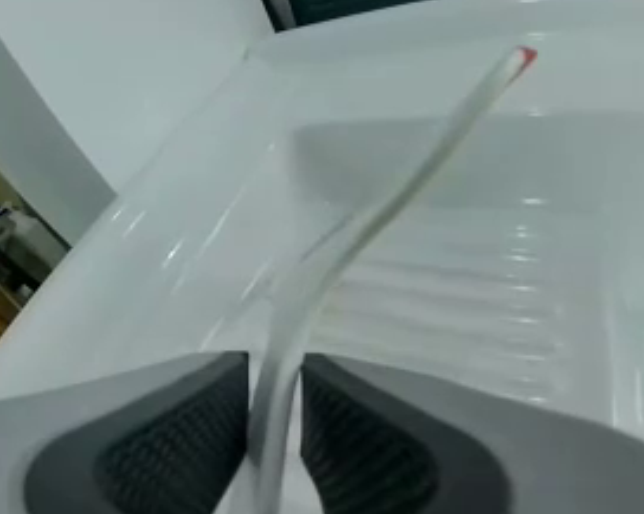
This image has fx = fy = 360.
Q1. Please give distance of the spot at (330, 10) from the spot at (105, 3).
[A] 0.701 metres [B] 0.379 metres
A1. B

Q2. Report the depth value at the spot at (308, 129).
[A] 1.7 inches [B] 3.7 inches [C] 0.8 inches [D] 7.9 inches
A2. D

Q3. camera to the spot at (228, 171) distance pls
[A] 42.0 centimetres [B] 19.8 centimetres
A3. B

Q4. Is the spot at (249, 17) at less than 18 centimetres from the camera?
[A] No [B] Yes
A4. A

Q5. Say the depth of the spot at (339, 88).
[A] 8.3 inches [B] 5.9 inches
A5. A

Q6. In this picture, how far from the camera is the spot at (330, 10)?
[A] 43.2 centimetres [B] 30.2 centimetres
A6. A

